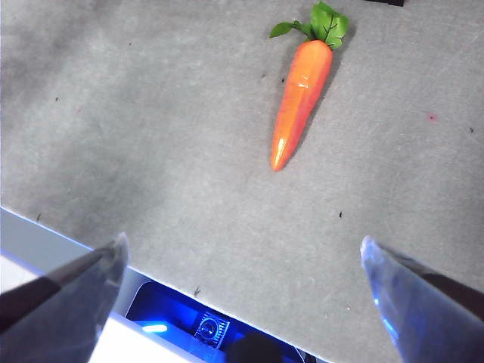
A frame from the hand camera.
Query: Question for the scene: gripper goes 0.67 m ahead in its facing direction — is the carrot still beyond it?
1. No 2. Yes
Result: 1
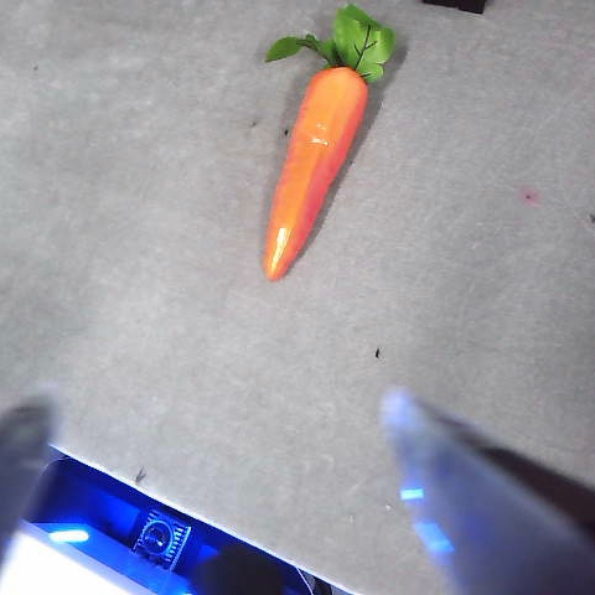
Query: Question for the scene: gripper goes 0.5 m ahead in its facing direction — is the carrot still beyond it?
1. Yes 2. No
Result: 2
